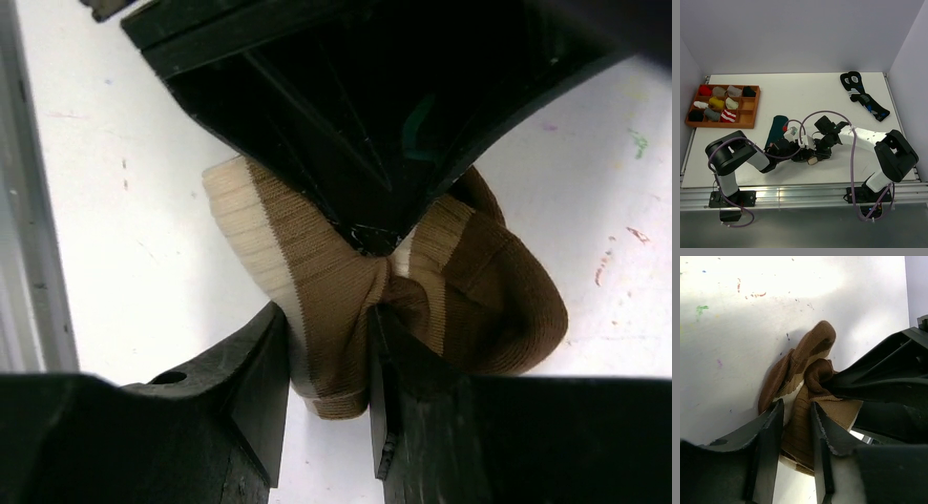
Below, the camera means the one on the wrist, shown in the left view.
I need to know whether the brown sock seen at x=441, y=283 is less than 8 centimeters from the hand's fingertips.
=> Yes.
